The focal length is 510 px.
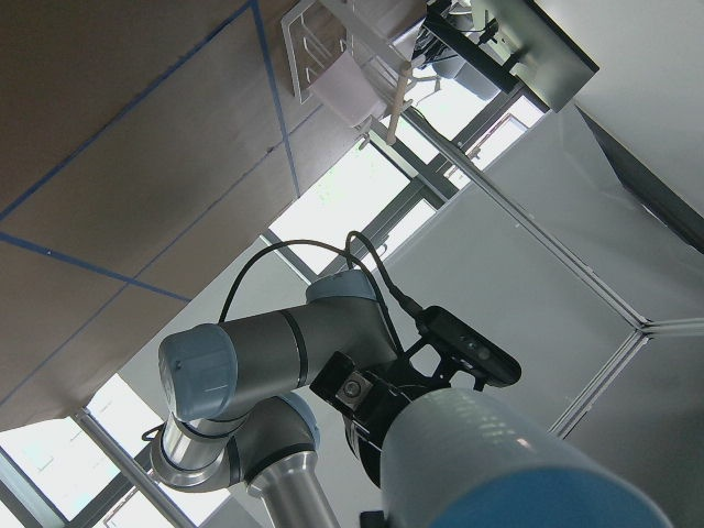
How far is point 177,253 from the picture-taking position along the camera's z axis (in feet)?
3.344

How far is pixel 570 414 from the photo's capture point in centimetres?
130.2

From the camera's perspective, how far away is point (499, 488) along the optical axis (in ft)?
0.390

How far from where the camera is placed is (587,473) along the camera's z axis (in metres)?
0.120

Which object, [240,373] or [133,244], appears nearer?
[240,373]

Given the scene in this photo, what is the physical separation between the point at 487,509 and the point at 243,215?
108.2 centimetres

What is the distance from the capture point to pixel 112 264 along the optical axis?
835 mm

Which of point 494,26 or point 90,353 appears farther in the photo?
point 494,26

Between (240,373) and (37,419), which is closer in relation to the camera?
(240,373)

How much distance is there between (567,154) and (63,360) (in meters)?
2.741

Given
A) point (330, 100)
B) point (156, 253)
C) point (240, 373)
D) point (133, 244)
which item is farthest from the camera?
point (156, 253)

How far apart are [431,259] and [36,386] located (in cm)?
199.3

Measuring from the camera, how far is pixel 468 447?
14.0cm

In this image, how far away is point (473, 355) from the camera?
404mm

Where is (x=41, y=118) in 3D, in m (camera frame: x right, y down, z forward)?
(-0.299, -0.143, 0.490)

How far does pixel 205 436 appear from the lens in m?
0.490

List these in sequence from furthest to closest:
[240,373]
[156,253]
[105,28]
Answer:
[156,253] → [105,28] → [240,373]

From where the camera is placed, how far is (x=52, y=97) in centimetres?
48.2

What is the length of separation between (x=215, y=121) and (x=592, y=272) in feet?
3.496

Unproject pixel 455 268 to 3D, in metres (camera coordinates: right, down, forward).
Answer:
(0.537, 0.011, 2.662)

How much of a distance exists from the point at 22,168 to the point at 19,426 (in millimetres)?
773

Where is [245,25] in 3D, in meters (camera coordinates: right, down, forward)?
(-0.132, -0.298, 0.632)

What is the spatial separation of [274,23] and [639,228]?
279.0cm
